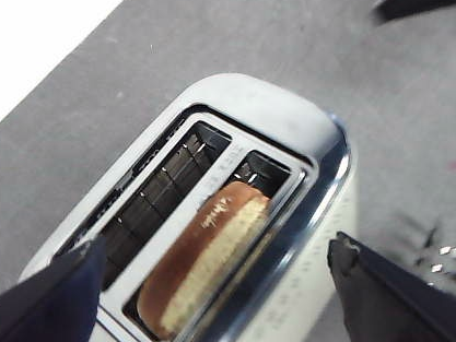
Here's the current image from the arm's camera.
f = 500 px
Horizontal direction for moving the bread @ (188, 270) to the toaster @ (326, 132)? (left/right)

right

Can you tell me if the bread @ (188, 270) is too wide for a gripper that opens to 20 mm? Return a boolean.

true

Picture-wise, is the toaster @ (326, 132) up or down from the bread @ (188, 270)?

up

